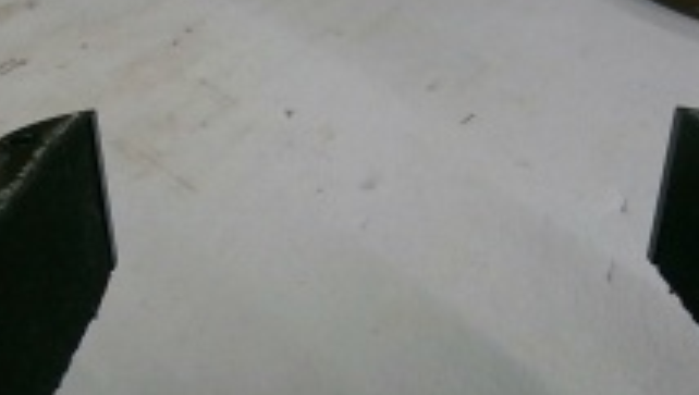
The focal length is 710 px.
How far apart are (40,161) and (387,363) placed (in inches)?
2.95

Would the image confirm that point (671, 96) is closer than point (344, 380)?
No

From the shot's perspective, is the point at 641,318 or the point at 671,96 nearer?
the point at 641,318

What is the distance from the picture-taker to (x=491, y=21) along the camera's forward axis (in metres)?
0.204

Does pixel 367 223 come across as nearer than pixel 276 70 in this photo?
Yes

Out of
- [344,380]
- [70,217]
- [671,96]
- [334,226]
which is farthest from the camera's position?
[671,96]

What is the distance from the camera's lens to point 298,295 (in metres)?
0.143

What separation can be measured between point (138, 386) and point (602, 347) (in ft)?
0.284

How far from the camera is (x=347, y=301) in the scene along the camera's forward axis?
0.142m

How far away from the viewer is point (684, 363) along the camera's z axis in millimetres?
132

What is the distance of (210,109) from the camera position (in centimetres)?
18.2

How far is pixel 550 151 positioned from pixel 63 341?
0.391ft

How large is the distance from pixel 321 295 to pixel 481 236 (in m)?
0.037

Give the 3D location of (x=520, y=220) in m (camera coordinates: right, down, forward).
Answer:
(0.037, 0.005, 0.155)

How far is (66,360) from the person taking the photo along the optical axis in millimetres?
88

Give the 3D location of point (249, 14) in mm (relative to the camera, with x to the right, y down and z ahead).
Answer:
(-30, -54, 209)

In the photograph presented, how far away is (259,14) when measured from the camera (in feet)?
0.686

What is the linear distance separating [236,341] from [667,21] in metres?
0.150

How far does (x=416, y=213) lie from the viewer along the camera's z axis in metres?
0.157

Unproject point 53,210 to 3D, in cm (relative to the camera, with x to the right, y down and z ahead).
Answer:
(-3.7, 0.2, 8.7)

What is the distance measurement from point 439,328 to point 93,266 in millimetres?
68

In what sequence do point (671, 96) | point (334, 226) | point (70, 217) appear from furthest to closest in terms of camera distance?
1. point (671, 96)
2. point (334, 226)
3. point (70, 217)

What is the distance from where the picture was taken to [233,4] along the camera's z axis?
213 millimetres
